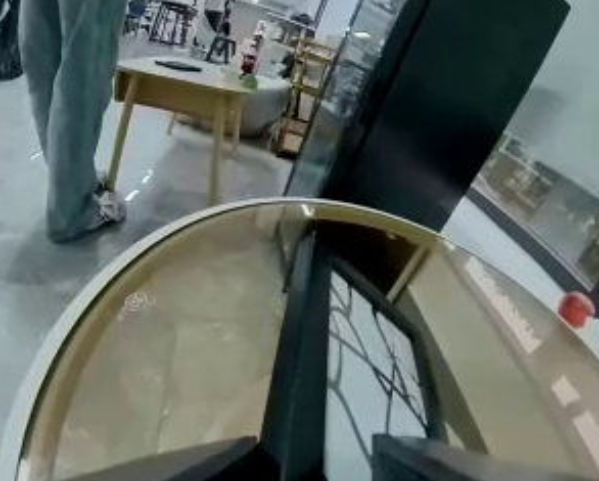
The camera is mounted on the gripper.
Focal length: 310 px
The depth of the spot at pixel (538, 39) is 0.589 metres.
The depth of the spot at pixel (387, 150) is 0.720 metres.
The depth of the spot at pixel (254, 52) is 1.287 metres.
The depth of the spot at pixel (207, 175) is 1.486 metres.
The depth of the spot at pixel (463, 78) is 0.640 metres.
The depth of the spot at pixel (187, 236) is 0.249 metres.
